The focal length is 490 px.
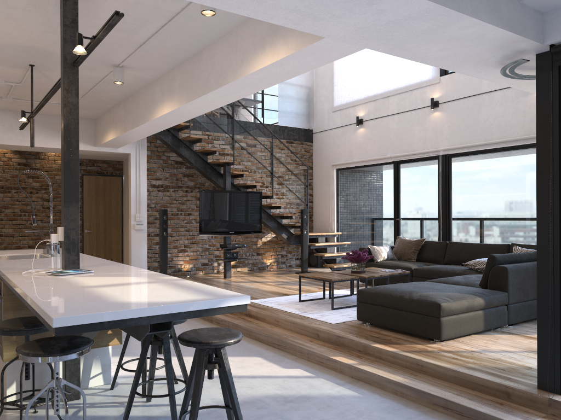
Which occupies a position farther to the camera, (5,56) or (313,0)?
(5,56)

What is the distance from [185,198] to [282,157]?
75.3 inches

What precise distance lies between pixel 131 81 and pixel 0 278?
3.06 m

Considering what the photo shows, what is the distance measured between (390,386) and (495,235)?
14.6ft

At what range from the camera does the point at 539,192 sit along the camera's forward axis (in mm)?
2956

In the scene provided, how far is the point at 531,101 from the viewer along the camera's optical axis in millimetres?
6592

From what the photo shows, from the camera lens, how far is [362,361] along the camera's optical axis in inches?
153

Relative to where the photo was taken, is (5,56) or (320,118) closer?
(5,56)

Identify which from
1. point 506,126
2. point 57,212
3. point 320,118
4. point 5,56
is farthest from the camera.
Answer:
point 320,118

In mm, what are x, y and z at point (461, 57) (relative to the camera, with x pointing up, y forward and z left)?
(997, 3026, -1125)

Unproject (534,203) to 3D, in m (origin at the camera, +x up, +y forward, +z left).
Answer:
(0.20, 6.65, -3.48)

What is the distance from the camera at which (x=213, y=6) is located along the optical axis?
227 cm

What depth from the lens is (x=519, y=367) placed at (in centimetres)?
340

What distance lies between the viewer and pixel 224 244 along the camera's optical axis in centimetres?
814

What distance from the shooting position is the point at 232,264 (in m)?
9.35

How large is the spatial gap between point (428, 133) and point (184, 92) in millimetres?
4557

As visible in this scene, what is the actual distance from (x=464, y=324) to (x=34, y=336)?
339 centimetres

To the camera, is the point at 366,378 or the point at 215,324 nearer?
the point at 366,378

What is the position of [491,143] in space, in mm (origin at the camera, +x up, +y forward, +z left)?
(1078, 7023, -3053)

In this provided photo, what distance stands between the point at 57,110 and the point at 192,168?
97.6 inches

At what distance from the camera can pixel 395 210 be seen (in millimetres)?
8642

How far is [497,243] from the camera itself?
23.3 ft

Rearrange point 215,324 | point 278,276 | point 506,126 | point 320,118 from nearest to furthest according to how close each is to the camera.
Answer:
point 215,324
point 506,126
point 278,276
point 320,118
